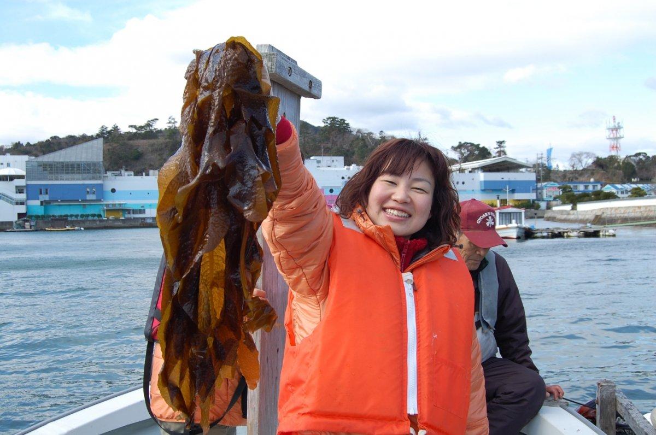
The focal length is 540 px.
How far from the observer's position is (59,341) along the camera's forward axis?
1235 cm

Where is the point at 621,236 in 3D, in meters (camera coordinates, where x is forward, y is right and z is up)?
(41.25, 22.29, -1.47)

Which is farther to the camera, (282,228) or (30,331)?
(30,331)

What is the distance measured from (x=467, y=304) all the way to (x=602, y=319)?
1395cm

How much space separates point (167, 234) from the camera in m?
1.16

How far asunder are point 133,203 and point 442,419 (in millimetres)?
66095

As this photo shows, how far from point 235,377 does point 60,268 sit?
87.2 feet

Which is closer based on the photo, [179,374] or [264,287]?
[179,374]

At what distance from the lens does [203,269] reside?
1.21 m

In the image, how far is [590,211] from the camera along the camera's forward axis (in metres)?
57.2

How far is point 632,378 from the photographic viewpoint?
8.86 metres

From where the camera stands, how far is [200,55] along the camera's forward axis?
123cm

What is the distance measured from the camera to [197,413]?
209cm

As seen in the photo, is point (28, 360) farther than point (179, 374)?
Yes

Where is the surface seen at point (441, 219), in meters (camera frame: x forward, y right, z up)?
(2.01, 0.42, -0.01)

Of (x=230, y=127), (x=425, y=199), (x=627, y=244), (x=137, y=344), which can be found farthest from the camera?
(x=627, y=244)

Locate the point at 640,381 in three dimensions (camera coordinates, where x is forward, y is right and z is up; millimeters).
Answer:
(8688, 5009, -2620)

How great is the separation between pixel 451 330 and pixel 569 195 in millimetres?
73763

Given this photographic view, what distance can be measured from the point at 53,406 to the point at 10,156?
75692 mm

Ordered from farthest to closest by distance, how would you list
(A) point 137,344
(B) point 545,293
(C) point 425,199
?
(B) point 545,293
(A) point 137,344
(C) point 425,199

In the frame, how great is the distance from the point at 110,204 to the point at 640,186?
71.2 metres

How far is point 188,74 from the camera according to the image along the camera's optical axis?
1.24m

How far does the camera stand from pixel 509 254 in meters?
31.0
